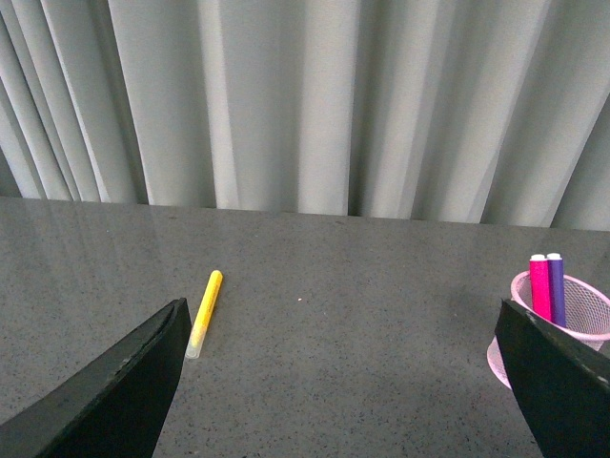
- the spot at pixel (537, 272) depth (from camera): 37 centimetres
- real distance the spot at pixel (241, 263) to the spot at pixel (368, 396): 26 centimetres
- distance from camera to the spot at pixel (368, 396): 37 centimetres
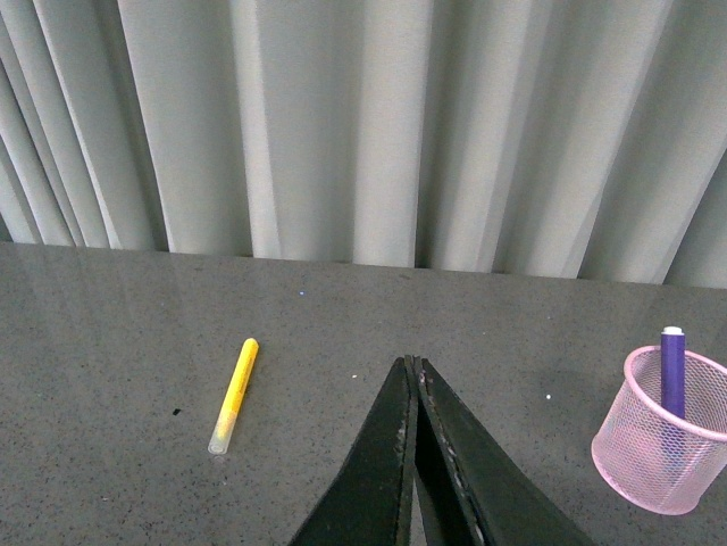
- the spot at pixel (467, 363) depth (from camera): 48 centimetres
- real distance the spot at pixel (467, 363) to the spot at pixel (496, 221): 22 centimetres
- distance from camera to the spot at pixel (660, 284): 65 centimetres
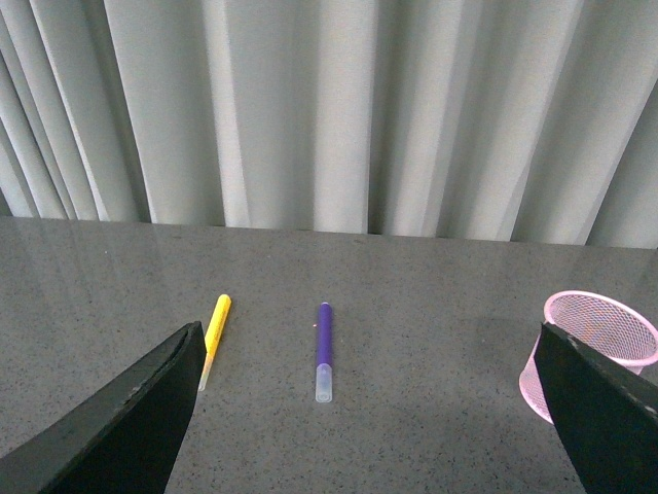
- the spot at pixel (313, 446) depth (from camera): 35 centimetres
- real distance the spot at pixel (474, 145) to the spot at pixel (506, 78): 11 centimetres
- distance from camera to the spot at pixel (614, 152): 58 centimetres
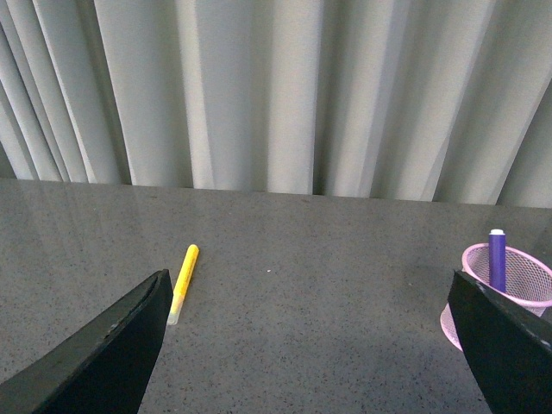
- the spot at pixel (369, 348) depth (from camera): 38 centimetres
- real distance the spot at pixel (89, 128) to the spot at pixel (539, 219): 85 centimetres
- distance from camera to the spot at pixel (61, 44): 53 centimetres
